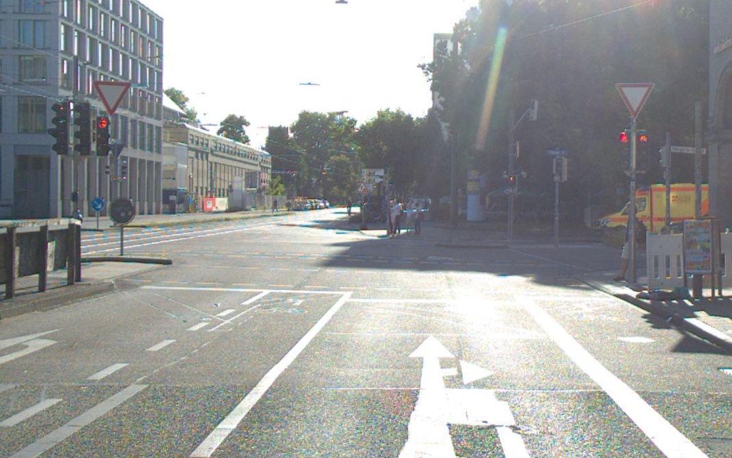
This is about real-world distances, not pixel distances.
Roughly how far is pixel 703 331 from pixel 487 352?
383 centimetres

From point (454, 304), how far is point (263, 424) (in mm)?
10350

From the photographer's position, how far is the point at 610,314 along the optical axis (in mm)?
16796

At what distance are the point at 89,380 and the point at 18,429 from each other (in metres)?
2.11

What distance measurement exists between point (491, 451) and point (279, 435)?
4.75ft

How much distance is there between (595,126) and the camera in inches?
2282

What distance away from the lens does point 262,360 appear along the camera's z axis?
36.4 ft

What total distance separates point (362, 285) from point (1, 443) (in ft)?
49.5

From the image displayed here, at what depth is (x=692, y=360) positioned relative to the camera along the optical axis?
1167 cm

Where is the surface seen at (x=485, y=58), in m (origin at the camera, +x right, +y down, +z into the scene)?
(7.73, -10.53, 71.31)

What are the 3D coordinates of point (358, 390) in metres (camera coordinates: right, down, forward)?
(-0.06, 1.29, 9.40)

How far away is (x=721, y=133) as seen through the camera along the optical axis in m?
28.4

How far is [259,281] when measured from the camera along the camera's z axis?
22.4 metres

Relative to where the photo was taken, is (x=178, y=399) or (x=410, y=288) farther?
(x=410, y=288)

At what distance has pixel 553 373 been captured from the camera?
10.6 meters

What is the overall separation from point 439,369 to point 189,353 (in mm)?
2634

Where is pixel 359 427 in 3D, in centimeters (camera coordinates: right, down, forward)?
(-4, 133, 785)

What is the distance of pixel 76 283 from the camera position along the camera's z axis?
62.8ft

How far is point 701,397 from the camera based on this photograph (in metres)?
9.27

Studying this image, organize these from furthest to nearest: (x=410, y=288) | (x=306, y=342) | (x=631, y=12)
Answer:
(x=631, y=12)
(x=410, y=288)
(x=306, y=342)

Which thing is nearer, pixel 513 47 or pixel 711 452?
pixel 711 452

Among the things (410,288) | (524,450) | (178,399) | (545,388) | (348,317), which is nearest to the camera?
(524,450)
